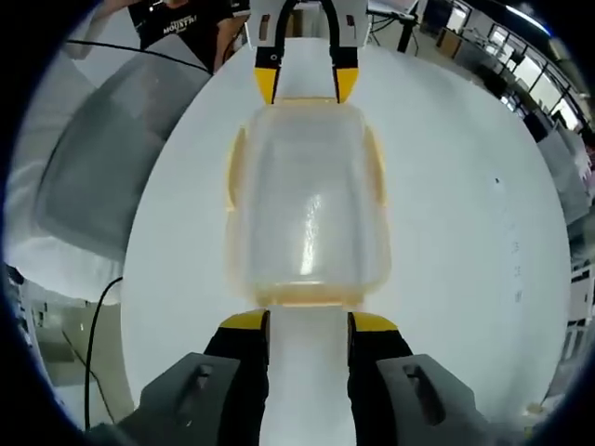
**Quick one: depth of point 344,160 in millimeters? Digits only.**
225

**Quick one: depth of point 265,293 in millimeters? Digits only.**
179

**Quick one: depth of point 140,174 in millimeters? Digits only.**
228

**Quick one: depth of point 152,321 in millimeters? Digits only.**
164

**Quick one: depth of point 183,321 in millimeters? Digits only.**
167

